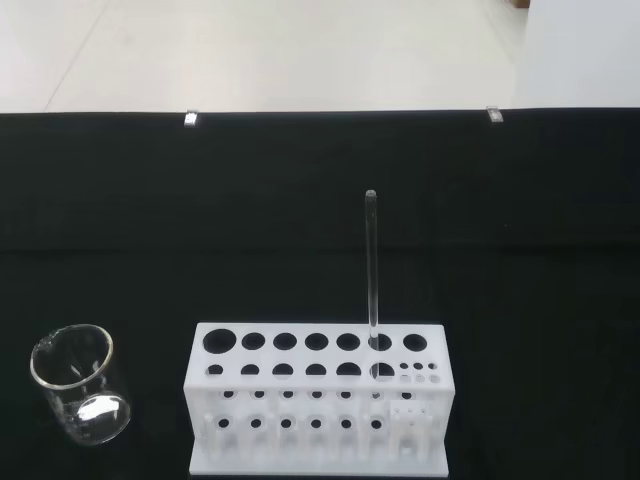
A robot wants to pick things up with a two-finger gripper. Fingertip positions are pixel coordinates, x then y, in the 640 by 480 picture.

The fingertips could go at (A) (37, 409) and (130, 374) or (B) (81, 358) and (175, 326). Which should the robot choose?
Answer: A

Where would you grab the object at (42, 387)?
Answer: [[28, 398], [129, 352]]

